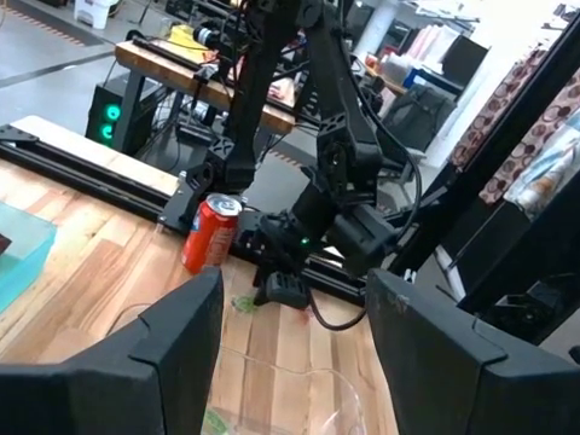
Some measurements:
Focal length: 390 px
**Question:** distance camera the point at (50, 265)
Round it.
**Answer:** 19 in

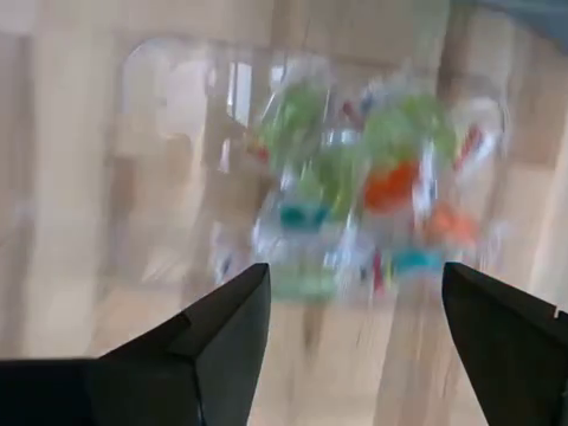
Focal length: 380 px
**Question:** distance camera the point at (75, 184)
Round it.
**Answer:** 9 in

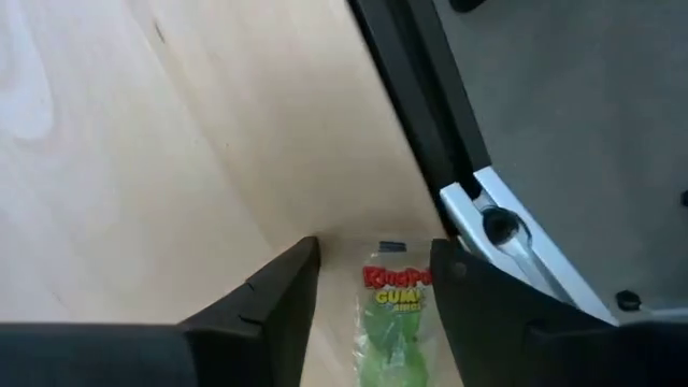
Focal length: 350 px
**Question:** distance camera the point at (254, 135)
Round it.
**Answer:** 4 in

